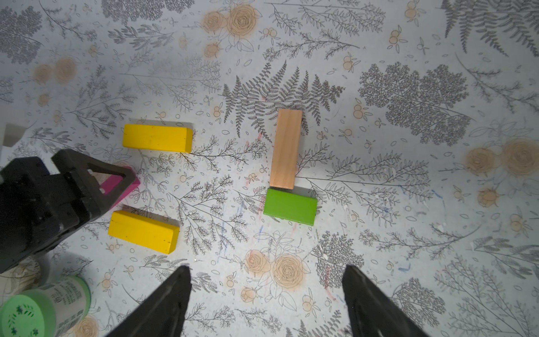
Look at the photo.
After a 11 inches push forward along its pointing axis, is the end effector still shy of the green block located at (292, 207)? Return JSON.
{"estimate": false}
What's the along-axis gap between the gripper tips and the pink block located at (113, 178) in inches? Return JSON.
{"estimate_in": 5.3}
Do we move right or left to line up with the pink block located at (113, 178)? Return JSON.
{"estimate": "left"}
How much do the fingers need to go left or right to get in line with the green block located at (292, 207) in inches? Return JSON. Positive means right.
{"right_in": 1.1}
